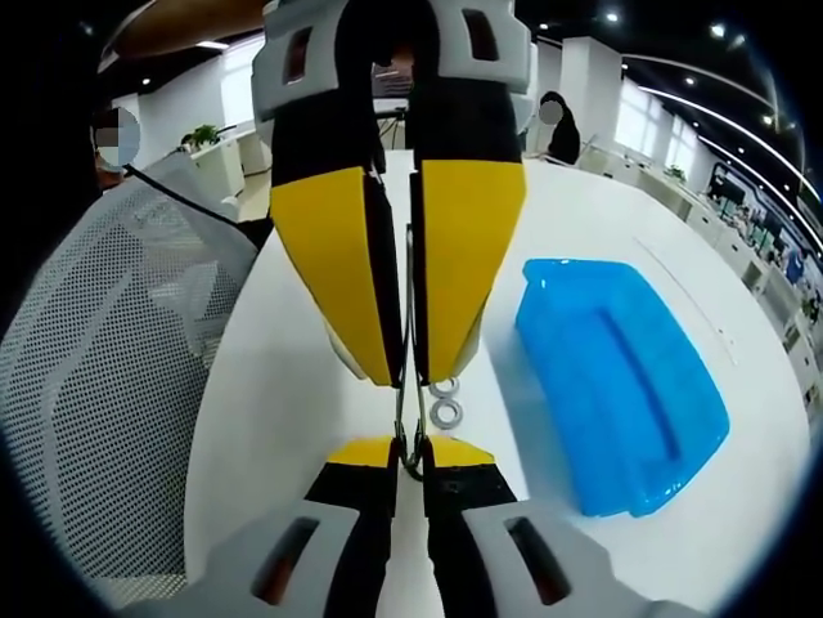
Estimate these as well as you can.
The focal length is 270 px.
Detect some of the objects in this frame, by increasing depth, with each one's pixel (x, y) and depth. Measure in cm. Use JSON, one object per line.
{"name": "white cabinet", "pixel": [220, 174], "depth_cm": 228.3}
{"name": "white cabinet", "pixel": [255, 155], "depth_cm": 292.6}

